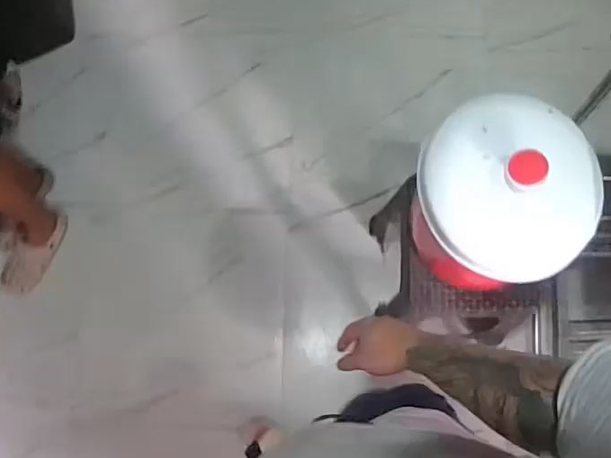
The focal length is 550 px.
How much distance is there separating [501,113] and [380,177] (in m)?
0.812

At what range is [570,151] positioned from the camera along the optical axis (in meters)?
0.689

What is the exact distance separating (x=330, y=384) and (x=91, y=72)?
3.963 ft

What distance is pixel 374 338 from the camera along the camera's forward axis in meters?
0.643

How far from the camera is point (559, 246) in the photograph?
69.3 cm

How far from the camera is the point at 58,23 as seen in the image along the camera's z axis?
5.482ft

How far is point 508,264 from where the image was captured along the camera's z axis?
0.696m

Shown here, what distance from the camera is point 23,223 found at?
4.985 feet

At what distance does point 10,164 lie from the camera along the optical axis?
1.578 meters

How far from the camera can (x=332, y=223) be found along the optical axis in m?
1.523

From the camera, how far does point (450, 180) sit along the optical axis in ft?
2.323

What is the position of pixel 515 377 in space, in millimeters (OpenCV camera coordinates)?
(188, 140, 469)

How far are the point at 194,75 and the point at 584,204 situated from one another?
1.296 m

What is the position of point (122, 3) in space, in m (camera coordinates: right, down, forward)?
(-0.636, -0.741, 1.681)

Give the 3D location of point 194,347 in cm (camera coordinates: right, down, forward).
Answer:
(-30.7, 32.5, 147.2)
